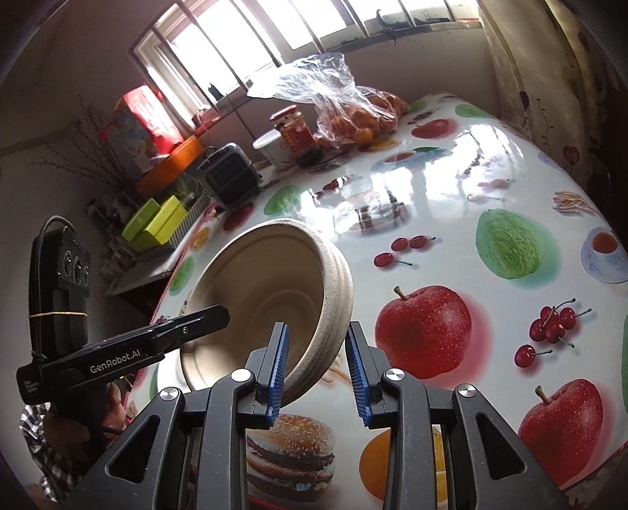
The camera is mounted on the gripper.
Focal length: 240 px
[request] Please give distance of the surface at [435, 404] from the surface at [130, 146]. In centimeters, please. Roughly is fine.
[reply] ~102 cm
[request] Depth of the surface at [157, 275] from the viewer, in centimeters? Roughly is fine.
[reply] Close to 59 cm.
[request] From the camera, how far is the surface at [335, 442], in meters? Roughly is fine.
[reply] It's roughly 0.15 m from the lens.
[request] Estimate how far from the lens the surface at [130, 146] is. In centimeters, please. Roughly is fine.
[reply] The depth is 61 cm.
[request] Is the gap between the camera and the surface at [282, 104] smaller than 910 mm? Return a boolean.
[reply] True
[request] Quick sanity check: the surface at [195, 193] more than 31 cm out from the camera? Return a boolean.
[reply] True
